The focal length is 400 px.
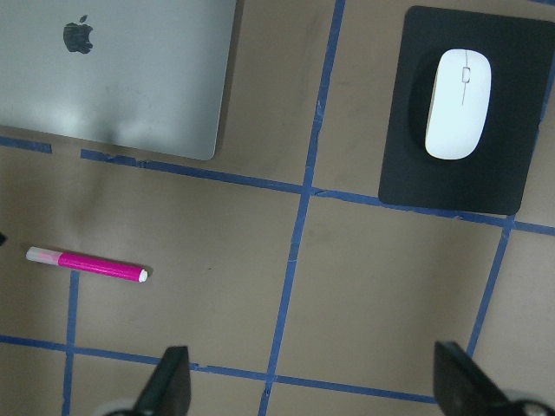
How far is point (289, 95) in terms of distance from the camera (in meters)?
0.430

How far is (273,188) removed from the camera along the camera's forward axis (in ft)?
1.481

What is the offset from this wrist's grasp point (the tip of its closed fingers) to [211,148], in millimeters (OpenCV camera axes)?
(-88, -121, 273)

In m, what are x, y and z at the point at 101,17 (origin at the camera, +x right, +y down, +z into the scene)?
(-0.183, -0.189, 0.402)

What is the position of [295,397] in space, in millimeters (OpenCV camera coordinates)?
(16, 244, 508)

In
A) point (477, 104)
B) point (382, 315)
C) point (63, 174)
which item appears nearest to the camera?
point (477, 104)

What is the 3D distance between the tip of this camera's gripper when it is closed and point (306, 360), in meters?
0.364

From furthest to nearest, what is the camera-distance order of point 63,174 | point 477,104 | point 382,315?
1. point 382,315
2. point 63,174
3. point 477,104

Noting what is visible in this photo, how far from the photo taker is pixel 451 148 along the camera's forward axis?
42.7 centimetres

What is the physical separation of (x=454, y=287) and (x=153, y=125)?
0.394 m

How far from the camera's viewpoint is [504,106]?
1.432 ft

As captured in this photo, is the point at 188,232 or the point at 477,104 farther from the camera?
the point at 188,232

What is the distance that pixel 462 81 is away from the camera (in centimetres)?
40.8

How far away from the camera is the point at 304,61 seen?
423mm

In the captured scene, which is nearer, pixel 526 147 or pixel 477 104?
pixel 477 104

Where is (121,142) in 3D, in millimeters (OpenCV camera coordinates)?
(-172, -67, 429)

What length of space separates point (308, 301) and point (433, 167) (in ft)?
0.694

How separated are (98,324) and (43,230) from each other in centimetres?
12.9

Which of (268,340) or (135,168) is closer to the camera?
(135,168)

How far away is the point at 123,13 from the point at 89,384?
1.432ft

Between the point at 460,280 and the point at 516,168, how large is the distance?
0.144m

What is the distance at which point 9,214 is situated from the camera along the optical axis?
0.452 metres

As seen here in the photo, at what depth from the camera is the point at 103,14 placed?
0.401 m

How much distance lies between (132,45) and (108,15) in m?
0.036

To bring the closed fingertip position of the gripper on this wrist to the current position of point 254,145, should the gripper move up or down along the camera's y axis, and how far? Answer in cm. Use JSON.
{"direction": "up", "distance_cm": 12.6}

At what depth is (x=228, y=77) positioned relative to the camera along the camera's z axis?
42.4cm

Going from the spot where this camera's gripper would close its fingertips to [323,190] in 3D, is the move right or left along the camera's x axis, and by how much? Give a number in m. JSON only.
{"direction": "right", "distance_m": 0.035}
